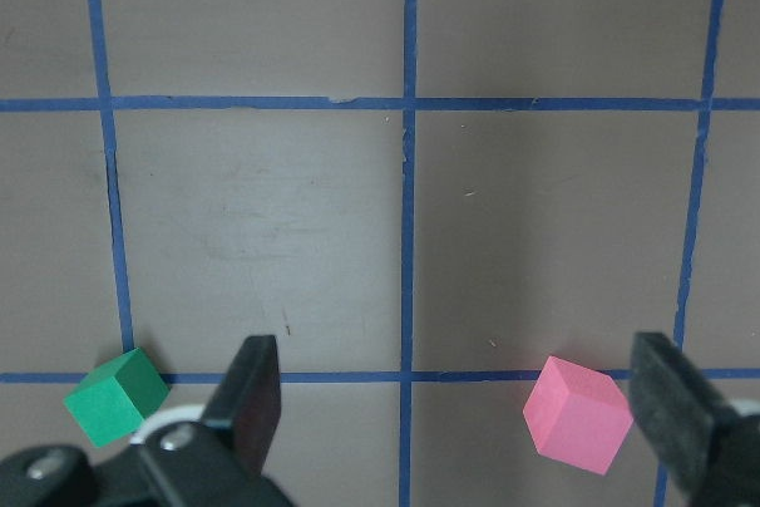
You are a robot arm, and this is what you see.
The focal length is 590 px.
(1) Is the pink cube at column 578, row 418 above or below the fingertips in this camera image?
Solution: below
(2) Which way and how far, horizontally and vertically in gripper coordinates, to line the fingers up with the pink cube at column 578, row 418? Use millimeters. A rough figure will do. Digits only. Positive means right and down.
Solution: 112, 186
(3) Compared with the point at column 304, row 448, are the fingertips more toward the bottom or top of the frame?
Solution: top
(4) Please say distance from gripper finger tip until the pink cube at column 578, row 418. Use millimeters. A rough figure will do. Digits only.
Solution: 344
